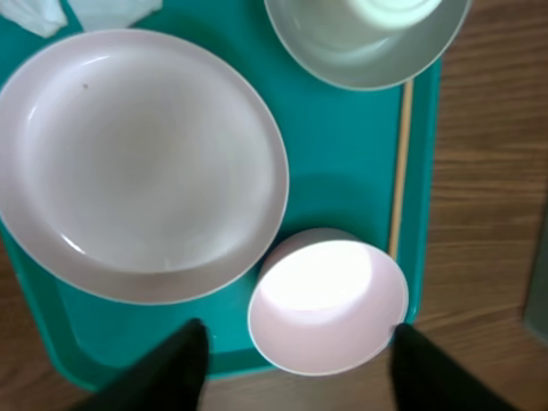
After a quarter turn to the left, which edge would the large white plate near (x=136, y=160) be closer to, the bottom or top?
bottom
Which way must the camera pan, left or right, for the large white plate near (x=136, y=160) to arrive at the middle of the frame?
left
